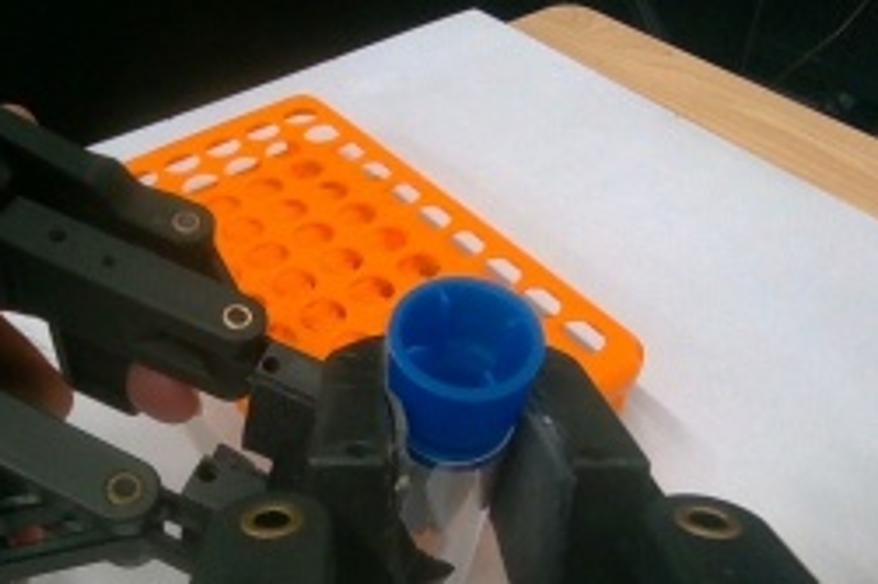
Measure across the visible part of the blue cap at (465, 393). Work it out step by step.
Real size ≈ 1.8 cm
Opposite edges: (465, 278), (465, 463)
Size in pixels = 463 − 278 = 185 px
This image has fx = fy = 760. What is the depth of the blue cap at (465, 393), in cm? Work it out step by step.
Depth = focal length × real size / size in pixels = 760 × 1.8 / 185 = 7.4 cm
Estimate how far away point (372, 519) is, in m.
0.070
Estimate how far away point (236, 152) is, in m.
0.376
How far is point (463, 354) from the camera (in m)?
0.077
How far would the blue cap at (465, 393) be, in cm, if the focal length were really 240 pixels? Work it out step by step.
Depth = focal length × real size / size in pixels = 240 × 1.8 / 185 = 2.3 cm
